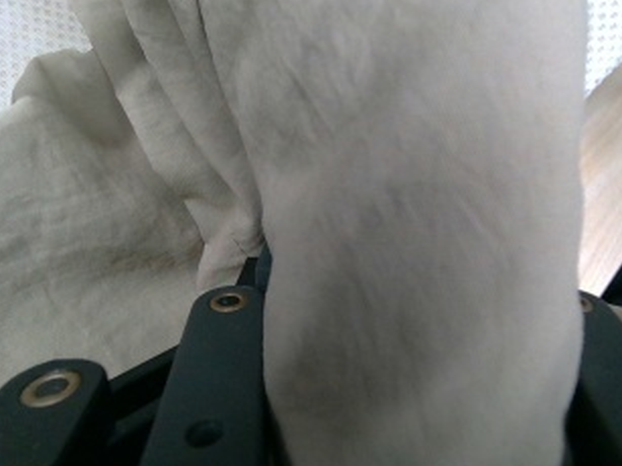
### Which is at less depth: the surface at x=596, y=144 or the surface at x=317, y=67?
The surface at x=317, y=67

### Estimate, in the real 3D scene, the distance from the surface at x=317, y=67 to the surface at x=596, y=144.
0.207 m

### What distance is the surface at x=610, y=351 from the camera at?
0.066 m

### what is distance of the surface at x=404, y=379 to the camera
0.056 m

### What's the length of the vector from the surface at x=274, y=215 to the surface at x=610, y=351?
0.058 m

